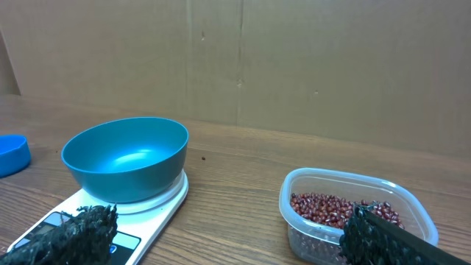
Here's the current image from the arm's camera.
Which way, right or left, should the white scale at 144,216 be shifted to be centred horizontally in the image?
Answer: right
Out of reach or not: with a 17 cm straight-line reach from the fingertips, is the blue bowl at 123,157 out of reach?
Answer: Yes.
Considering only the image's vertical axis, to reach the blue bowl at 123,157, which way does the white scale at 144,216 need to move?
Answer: up
